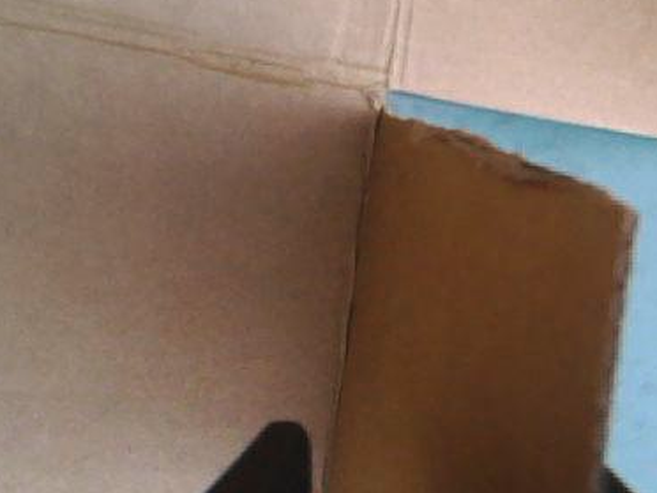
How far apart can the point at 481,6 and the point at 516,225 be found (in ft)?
0.271

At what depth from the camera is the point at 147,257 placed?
0.506 ft

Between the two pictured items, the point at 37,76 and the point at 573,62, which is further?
the point at 573,62

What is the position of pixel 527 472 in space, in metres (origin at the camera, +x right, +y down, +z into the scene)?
(0.021, 0.024, 0.092)

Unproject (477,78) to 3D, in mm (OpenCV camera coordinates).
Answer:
(29, -33, 170)

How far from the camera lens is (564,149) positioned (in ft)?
0.595

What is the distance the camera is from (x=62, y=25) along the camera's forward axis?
0.470ft

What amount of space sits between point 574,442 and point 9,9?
107 mm

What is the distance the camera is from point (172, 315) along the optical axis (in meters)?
0.158

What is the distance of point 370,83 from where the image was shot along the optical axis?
162mm

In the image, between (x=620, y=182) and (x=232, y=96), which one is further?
(x=620, y=182)

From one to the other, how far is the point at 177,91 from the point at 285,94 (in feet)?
0.061

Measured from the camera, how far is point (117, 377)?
6.17 inches

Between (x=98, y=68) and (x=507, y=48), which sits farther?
(x=507, y=48)

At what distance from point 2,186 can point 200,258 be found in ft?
0.110

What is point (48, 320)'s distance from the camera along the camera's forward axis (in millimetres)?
151

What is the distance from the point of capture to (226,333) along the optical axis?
0.162 metres

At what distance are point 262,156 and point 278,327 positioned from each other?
32 mm

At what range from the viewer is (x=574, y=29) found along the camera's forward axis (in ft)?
0.575

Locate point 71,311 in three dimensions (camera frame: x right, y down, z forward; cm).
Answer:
(-4.3, 1.1, 15.2)
